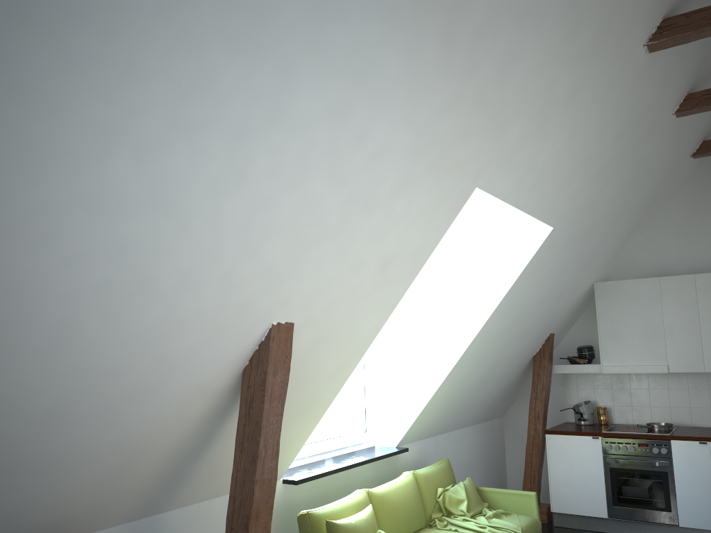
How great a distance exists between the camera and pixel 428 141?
9.03 feet

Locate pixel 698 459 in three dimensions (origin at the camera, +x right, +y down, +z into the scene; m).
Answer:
(2.96, 1.67, 5.33)

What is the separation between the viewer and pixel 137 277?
2.06 meters

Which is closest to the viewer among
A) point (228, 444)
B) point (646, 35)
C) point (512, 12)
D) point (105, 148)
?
point (105, 148)

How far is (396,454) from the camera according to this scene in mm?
4810

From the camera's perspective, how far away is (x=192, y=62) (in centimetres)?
173

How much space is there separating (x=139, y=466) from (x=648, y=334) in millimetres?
4929

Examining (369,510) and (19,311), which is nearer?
(19,311)

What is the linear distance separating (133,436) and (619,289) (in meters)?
5.01

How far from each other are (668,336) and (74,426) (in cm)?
533

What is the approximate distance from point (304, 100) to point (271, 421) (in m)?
1.46

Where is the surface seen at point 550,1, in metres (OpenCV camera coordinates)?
(0.87, -1.18, 2.75)

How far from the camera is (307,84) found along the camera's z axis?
2.07m

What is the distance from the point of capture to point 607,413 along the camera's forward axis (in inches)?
254

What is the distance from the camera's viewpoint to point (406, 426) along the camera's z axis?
197 inches

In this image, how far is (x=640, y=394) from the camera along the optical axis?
20.7ft

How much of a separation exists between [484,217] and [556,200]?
21.7 inches

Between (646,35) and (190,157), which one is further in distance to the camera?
(646,35)

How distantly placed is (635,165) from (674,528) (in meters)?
3.20

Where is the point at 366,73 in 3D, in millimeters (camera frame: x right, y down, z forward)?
(39, -696, 2225)

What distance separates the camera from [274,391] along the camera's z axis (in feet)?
9.17

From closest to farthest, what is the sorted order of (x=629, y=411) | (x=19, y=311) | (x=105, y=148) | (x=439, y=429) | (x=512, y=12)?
(x=105, y=148)
(x=19, y=311)
(x=512, y=12)
(x=439, y=429)
(x=629, y=411)

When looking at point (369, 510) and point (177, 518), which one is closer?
point (177, 518)
